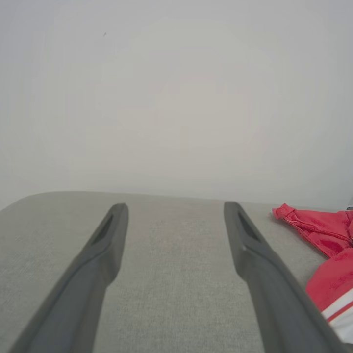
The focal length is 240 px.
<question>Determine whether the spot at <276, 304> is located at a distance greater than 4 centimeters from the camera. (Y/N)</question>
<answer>Y</answer>
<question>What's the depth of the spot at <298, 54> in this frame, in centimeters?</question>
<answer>approximately 60.3 centimeters</answer>
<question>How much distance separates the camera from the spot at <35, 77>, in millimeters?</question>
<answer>approximately 632 millimeters</answer>
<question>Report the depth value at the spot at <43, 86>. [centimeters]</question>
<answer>approximately 64.2 centimeters</answer>
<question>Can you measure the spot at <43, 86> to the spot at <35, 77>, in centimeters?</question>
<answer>approximately 2.9 centimeters</answer>
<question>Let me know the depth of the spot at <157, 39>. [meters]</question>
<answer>approximately 0.591 meters</answer>
